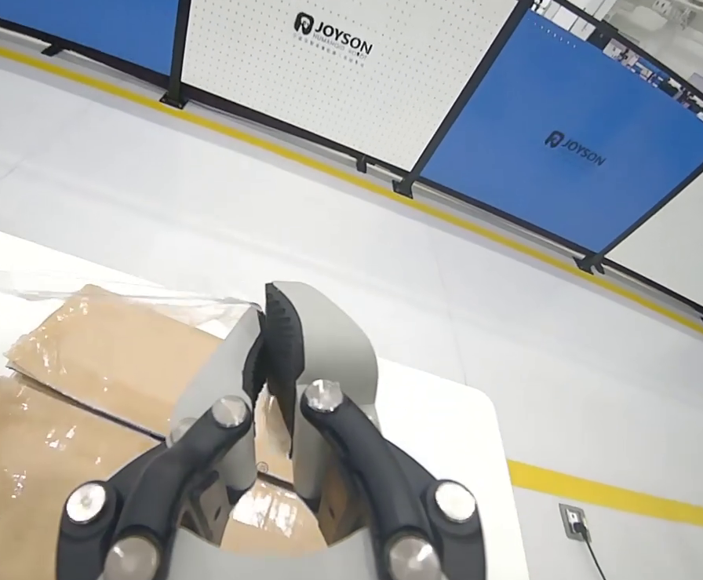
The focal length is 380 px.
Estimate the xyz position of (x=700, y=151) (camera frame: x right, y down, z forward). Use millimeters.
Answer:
(1984, -775, 2301)

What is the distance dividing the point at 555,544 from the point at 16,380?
5.257ft

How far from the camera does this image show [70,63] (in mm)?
1878

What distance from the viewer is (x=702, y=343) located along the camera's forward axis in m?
2.87

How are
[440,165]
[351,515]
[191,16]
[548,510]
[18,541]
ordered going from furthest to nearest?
1. [440,165]
2. [191,16]
3. [548,510]
4. [18,541]
5. [351,515]

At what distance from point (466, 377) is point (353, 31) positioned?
1.75 meters

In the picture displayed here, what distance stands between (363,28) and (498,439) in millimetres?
1995

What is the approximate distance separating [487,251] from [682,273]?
165.9cm

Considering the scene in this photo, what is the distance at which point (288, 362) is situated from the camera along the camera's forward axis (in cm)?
9.0

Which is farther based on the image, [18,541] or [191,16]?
[191,16]

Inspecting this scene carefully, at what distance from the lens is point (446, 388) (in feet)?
2.19

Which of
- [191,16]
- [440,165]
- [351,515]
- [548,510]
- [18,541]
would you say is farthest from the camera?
[440,165]

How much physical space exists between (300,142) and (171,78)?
2.715 ft

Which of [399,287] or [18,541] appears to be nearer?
[18,541]

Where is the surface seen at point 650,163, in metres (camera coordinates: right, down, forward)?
(1.741, -0.722, 2.374)

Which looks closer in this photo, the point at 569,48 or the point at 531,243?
the point at 569,48

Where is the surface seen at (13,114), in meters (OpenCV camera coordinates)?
(-1.512, -0.786, 1.463)

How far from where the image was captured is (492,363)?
1758 millimetres

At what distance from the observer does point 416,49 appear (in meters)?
1.98

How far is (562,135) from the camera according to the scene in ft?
7.48

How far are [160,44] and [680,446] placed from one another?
3330mm

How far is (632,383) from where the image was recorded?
2.13 metres

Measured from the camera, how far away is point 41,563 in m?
0.20
